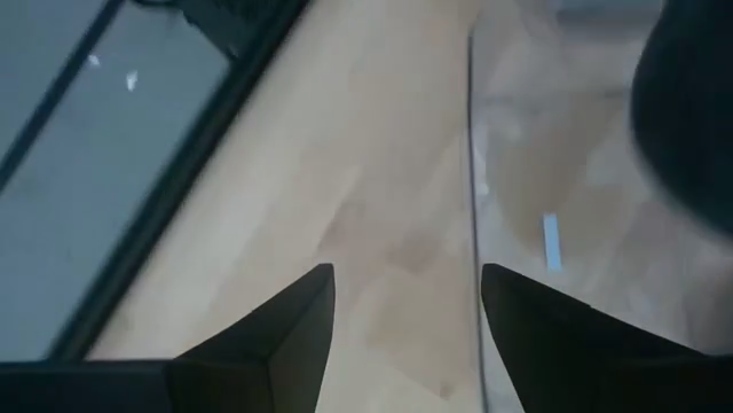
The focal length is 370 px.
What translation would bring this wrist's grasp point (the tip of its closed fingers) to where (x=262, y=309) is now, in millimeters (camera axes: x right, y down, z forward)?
(-32, 1, -33)

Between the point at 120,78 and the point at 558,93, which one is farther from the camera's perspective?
the point at 120,78

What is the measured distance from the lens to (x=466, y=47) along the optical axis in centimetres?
29.2

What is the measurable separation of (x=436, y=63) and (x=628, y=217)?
18.2cm

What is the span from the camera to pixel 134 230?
0.956ft

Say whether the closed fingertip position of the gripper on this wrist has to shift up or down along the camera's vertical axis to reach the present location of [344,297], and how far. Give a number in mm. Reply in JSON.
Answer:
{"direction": "down", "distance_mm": 47}

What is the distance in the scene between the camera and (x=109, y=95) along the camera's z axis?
1.092 feet

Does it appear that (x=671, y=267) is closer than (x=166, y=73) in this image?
Yes

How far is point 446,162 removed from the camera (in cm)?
28.5

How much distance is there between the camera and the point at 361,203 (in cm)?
28.9

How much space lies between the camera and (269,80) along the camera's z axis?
1.010 feet

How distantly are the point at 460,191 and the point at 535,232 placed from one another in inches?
2.43

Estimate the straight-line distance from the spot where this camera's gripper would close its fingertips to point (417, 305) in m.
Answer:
0.176

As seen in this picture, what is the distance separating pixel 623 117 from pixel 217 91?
311 mm

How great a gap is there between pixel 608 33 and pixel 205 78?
12.82 inches

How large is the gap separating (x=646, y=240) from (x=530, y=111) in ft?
0.405

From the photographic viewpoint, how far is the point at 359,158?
0.293 meters

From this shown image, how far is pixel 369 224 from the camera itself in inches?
11.27

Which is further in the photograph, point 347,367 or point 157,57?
point 157,57

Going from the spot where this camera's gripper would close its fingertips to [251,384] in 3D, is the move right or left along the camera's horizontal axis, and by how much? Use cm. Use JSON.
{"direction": "left", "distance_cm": 2.7}

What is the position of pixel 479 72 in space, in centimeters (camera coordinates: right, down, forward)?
(8.6, -10.7, 28.9)

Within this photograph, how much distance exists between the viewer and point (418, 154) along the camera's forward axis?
288 mm

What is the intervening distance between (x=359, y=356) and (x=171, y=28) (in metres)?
0.324

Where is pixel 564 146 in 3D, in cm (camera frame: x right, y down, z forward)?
(14.5, -4.8, 27.5)

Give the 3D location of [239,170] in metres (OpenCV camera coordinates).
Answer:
(-0.106, -0.033, 0.303)
